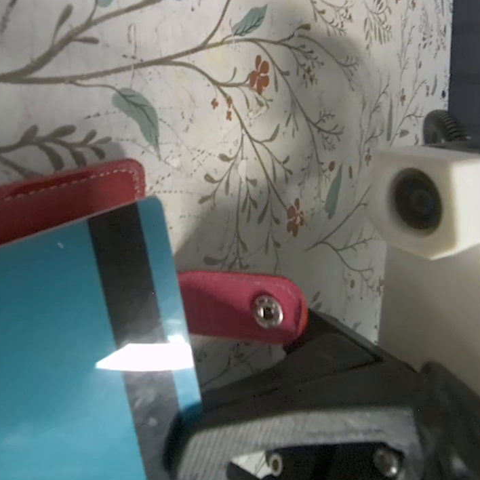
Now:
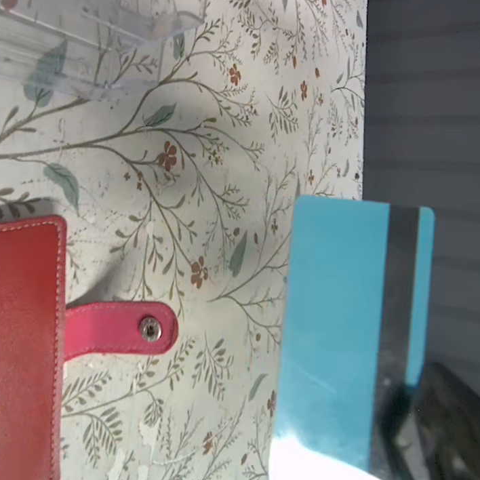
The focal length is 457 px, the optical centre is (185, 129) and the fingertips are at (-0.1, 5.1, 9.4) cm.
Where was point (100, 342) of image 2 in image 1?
[201, 324]
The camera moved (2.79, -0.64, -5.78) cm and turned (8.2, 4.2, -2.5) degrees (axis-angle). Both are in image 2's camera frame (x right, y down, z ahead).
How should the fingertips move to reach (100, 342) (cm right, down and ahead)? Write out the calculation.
Match in image 1: (201, 324)
Lens distortion: small
Corrected for the turn = (201, 324) rotated by (-8.2, -4.2, 2.5) degrees = (157, 407)
Parallax in y = 407 - 342 = 65 px
Pixels from centre = 407 - 129 = 278 px
Depth = (focal length * move down - pixels from centre * move ahead) / parallax = (457 * (-0.64) - 278 * (-5.78)) / 65 = (-292.48 - (-1606.84)) / 65 = 1314.36 / 65 = 20.2 cm
Right of the camera ~ -3.8 cm
Down from the camera ~ 8.9 cm
From the fingertips = (right, down, depth) - fingertips = (-3.8, 8.9, 20.2) - (-0.1, 5.1, 9.4) = (-3.7, 3.8, 10.8) cm
Would the fingertips close on that exact spot? no
